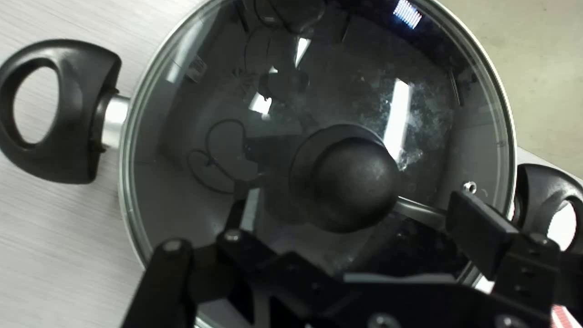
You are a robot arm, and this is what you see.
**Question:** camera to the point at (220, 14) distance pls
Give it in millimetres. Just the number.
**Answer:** 198

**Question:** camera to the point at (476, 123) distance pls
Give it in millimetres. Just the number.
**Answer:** 220

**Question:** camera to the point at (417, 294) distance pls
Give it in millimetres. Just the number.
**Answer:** 93

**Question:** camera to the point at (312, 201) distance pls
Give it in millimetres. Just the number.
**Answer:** 170

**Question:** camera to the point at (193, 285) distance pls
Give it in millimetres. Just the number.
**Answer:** 108

